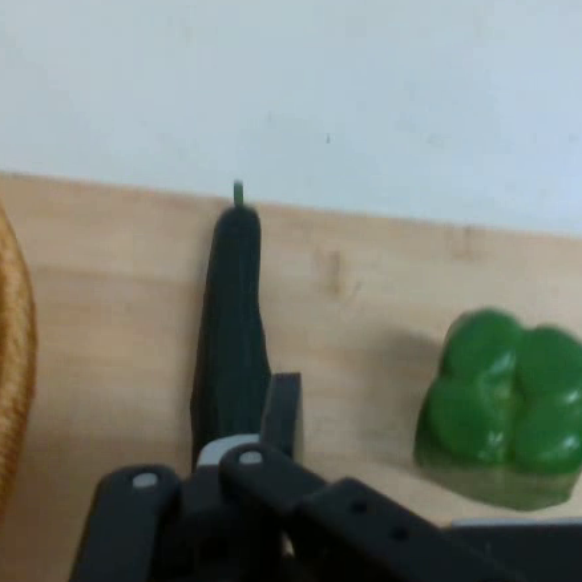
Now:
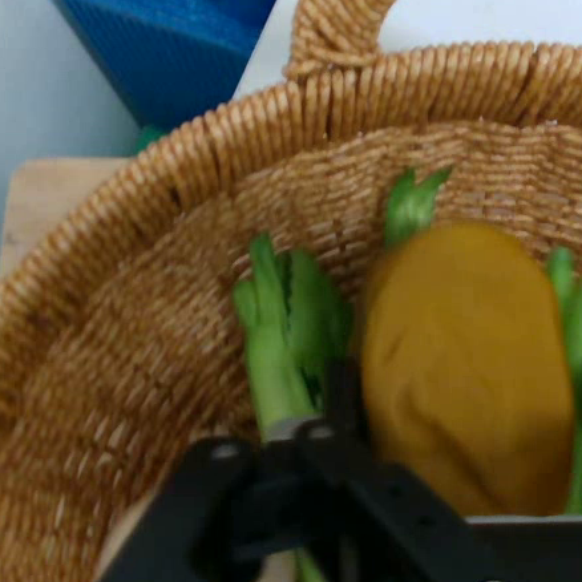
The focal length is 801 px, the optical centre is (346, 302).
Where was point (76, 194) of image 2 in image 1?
out of view
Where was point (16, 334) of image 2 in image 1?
out of view
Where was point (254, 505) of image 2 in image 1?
moved
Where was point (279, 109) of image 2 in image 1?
out of view
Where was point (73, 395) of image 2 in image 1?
out of view
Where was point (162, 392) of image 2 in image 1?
out of view
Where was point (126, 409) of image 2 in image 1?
out of view
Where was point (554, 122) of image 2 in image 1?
out of view
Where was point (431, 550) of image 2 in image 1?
on the gripper
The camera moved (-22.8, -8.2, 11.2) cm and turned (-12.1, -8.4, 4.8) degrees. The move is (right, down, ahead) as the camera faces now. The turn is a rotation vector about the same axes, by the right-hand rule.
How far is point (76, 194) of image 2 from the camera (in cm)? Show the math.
In image 1: out of view, so can't triangulate
Estimated depth ≈ 26.0 cm
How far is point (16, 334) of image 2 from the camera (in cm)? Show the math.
In image 1: out of view, so can't triangulate
Estimated depth ≈ 17.9 cm
